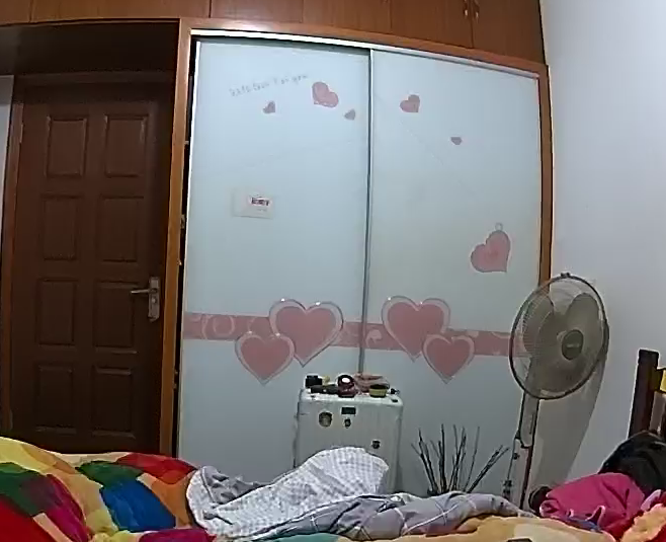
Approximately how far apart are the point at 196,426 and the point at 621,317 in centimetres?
165.4

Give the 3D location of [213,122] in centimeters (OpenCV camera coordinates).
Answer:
(-45.7, -59.8, 239.8)

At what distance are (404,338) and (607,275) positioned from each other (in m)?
0.85

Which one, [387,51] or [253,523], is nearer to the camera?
[253,523]

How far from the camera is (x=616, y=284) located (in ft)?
6.86

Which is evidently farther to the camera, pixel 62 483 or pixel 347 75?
pixel 347 75

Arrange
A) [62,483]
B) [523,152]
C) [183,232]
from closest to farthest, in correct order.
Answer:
[62,483] < [183,232] < [523,152]

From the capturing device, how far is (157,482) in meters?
1.22

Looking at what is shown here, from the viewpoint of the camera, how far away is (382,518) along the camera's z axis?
1.05 m

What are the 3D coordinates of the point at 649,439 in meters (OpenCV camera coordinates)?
(0.899, 0.422, 1.533)

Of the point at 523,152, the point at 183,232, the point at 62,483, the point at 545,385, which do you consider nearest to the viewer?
the point at 62,483

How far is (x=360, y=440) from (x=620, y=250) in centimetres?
115.3

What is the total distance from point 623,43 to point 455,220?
1.01 metres

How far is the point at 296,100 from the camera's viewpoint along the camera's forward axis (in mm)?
2455

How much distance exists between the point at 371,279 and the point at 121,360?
129.9 cm

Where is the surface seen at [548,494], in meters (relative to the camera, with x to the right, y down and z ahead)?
(0.633, 0.606, 1.622)

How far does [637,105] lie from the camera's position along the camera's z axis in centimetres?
195.7

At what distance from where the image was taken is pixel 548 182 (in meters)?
2.60

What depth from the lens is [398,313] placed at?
247.8 centimetres

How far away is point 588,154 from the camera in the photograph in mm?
2301

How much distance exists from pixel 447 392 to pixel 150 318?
4.706ft

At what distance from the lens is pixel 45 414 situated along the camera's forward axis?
9.202 ft

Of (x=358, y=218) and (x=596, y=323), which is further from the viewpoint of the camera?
(x=358, y=218)
